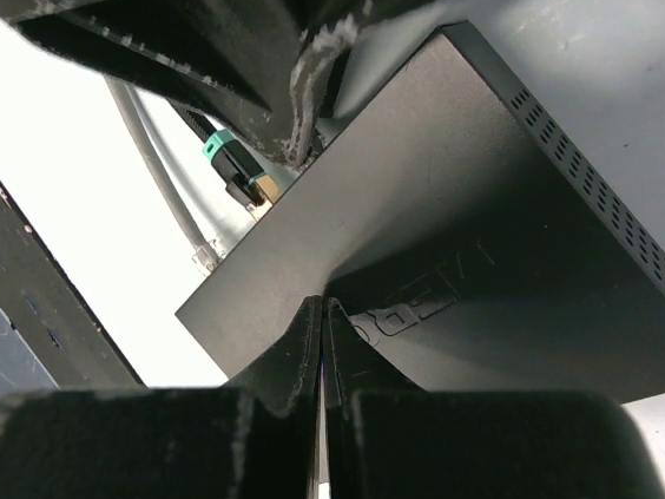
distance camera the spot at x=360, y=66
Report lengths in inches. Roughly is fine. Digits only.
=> 5
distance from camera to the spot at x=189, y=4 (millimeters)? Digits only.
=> 88
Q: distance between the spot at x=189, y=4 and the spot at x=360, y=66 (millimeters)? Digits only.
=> 63
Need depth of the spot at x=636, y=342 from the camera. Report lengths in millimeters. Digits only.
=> 108
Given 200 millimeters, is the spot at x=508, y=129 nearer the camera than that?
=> Yes.
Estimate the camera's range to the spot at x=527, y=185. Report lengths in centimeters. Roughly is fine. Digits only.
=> 10
